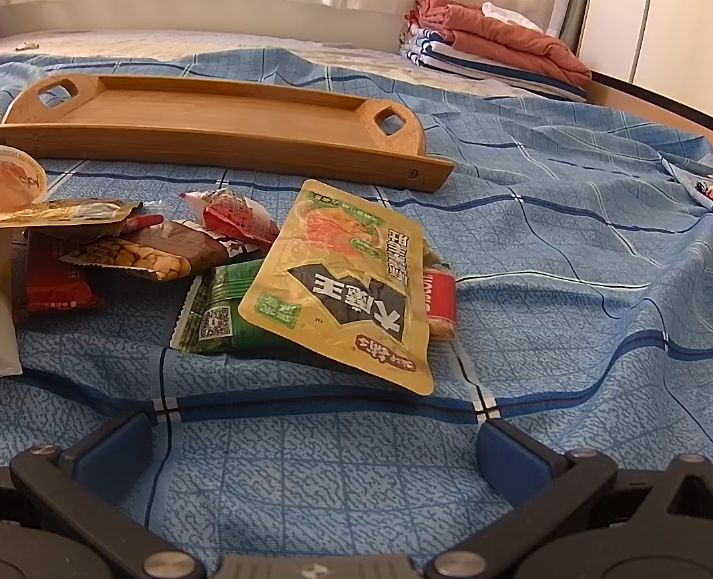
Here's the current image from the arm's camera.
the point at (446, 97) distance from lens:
78.3 cm
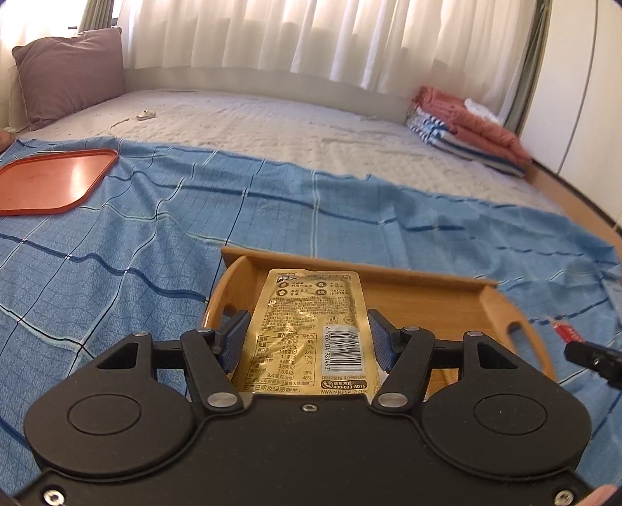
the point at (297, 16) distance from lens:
104.2 cm
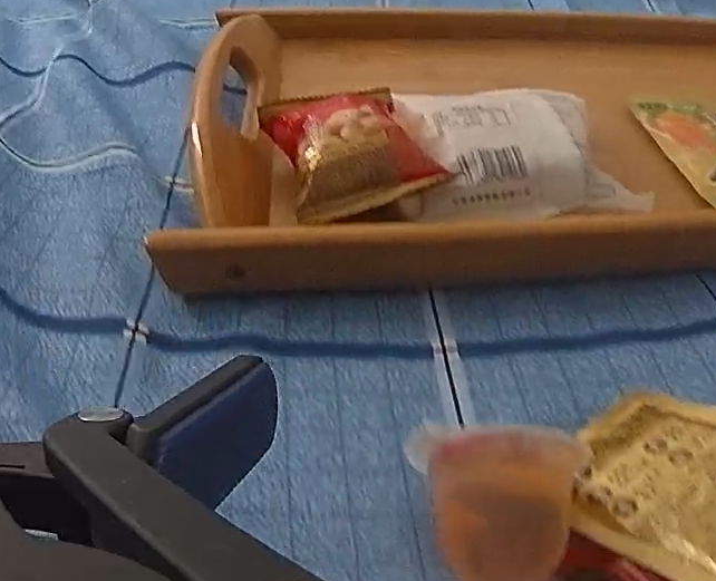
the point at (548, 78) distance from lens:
45.4 cm
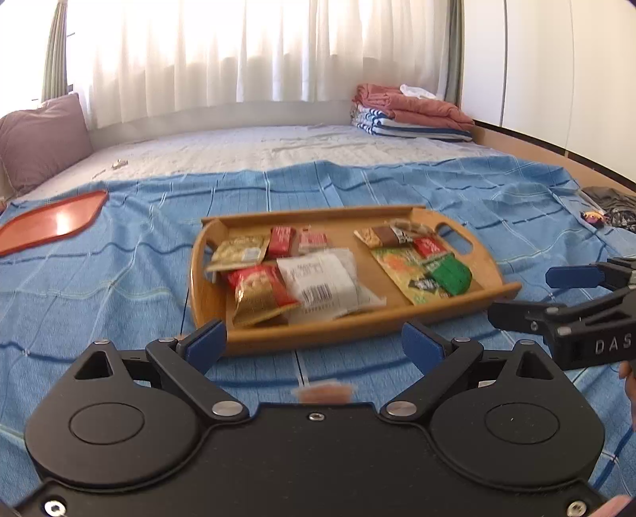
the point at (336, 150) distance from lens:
99.4 cm
